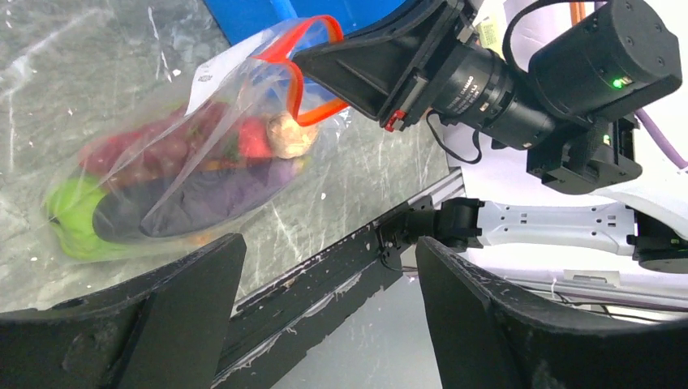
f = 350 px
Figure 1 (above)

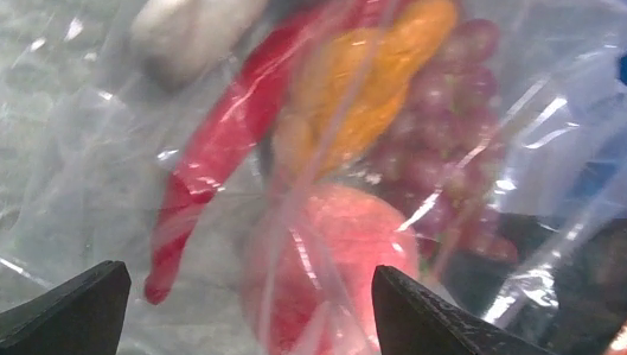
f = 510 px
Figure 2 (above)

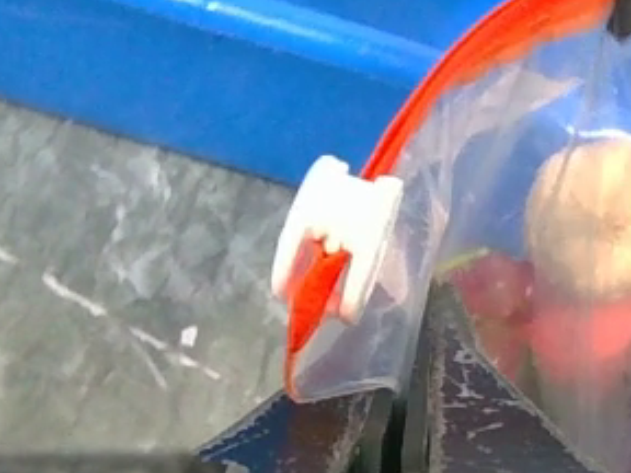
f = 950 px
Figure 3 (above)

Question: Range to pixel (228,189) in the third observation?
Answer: 42 cm

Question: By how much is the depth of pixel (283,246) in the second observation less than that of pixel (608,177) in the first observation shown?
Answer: 10 cm

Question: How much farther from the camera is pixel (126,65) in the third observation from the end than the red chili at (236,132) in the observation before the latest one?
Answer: 14 cm

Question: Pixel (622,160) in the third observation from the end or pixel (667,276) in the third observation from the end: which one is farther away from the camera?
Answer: pixel (667,276) in the third observation from the end

